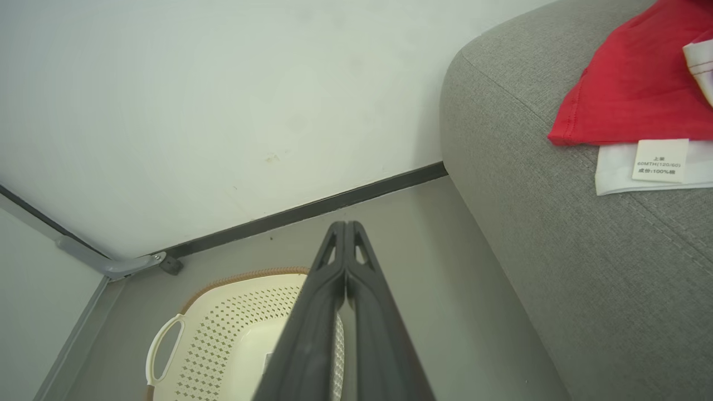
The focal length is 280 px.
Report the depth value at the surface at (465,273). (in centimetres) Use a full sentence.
The camera sees the surface at (465,273) at a depth of 52.1 centimetres.
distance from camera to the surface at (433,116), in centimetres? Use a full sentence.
From the lens, the surface at (433,116) is about 58.1 centimetres away.
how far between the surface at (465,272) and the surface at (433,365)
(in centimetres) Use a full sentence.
The distance from the surface at (465,272) to the surface at (433,365) is 17.7 centimetres.
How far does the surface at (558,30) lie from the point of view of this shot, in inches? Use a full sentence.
From where the picture was taken, the surface at (558,30) is about 11.6 inches away.
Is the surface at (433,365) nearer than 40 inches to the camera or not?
Yes
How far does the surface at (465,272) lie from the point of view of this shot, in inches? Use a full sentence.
The surface at (465,272) has a depth from the camera of 20.6 inches.
